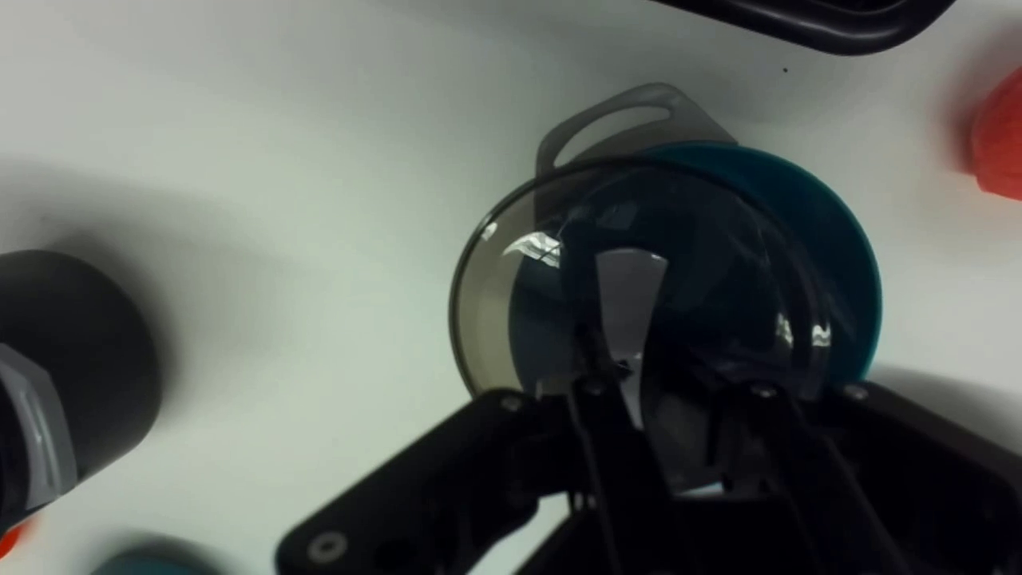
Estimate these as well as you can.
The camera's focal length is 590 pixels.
The estimated width of the lid seen at (629, 274) is 6.3 centimeters.
Along the camera's viewing axis, the lid seen at (629, 274) is 16.9 centimeters out.
Physically, the lid seen at (629, 274) is about 10.2 centimeters in length.
